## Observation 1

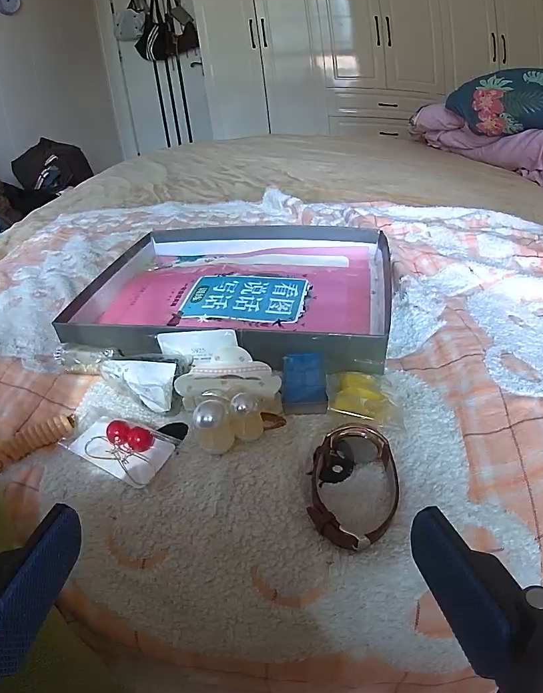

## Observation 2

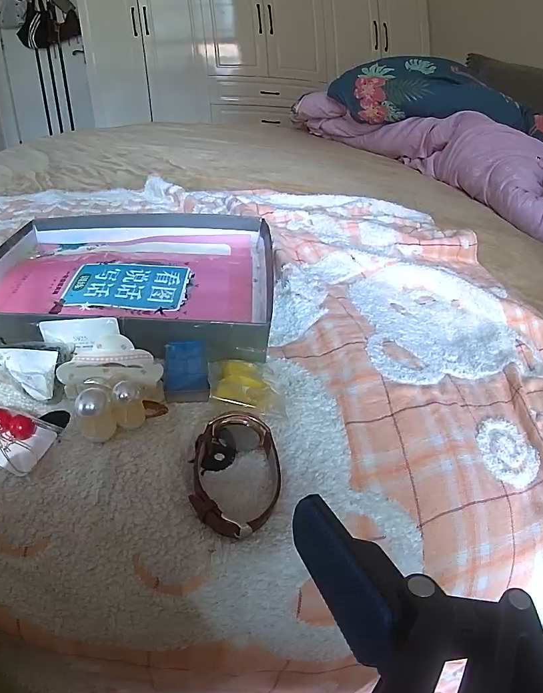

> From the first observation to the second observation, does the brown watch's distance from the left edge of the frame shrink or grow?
shrink
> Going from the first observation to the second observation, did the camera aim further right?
yes
